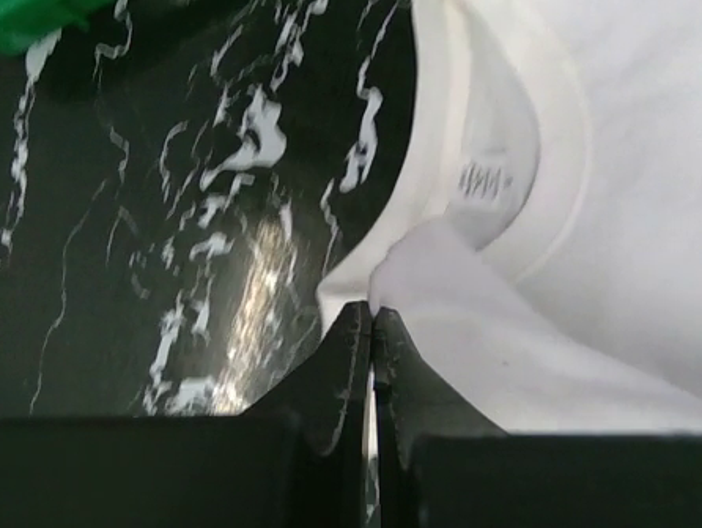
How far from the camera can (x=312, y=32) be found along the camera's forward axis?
0.314 m

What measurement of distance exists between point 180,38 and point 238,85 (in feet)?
0.130

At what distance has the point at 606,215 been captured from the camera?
0.307 meters

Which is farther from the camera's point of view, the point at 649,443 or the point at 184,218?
the point at 184,218

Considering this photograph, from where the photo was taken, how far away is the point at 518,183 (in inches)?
12.19

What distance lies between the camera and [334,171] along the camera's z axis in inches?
12.51

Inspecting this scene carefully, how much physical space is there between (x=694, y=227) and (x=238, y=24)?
0.845ft

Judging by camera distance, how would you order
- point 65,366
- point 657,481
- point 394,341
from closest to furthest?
point 657,481 < point 394,341 < point 65,366

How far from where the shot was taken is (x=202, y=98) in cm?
32.1

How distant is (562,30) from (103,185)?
25.2cm

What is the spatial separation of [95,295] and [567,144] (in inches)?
10.21

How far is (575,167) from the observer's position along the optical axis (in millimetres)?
307

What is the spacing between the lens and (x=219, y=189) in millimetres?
323

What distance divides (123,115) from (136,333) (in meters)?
0.115

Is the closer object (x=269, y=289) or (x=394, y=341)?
(x=394, y=341)

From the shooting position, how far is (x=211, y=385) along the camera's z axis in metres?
0.330

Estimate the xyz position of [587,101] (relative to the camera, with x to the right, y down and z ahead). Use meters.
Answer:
(0.121, -0.083, 0.305)

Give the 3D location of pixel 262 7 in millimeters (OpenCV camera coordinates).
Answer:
(-46, -133, 315)

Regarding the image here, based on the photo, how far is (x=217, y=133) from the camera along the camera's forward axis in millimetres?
321

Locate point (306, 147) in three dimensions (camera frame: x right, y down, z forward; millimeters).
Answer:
(-23, -60, 318)

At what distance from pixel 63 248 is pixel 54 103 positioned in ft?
0.251

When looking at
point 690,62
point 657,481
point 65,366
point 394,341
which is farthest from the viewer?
point 65,366
